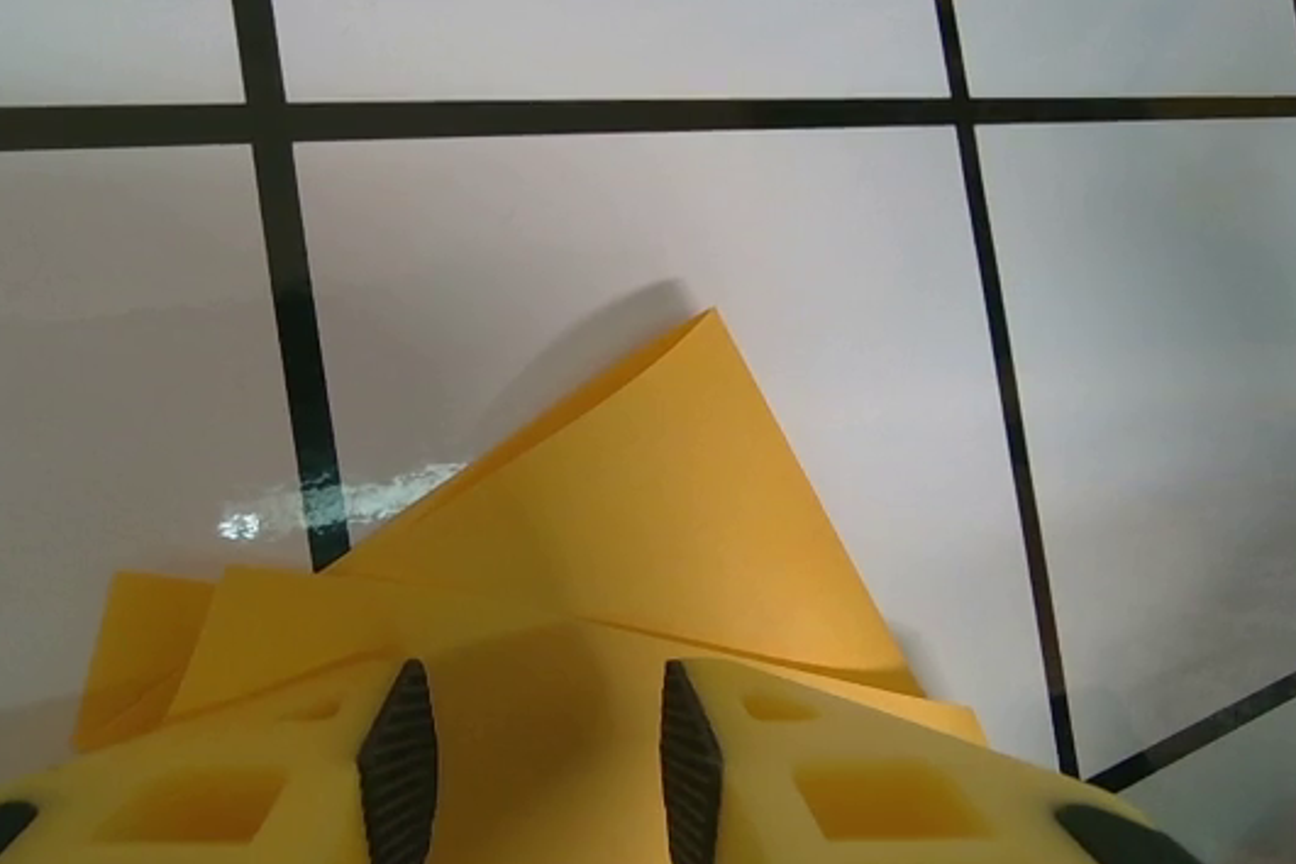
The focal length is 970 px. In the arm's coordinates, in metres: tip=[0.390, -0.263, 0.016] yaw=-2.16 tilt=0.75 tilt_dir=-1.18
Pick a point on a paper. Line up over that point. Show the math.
Paper: pixel (655, 494)
Going straight down, the gripper lands at: (527, 695)
Offset right in the picture ≈ 0.016 m
Offset up in the picture ≈ 0.019 m
Picture right, in the arm's axes = (cos(yaw), sin(yaw)) = (cos(-2.16), sin(-2.16)) = (-0.556, -0.831)
Picture up, in the arm's axes = (-sin(yaw), cos(yaw)) = (0.831, -0.556)
Move = offset right · picture right + offset up · picture up = 0.016 · (-0.556, -0.831) + 0.019 · (0.831, -0.556) = (0.007, -0.024) m
Goal = tip + move = (0.390, -0.263) + (0.007, -0.024) = (0.397, -0.287) m
Length of the move = √(0.007² + (-0.024)²) = 0.025 m
Lined up before moving (within 0.02 m)? 0.025 ≥ 0.02, so no
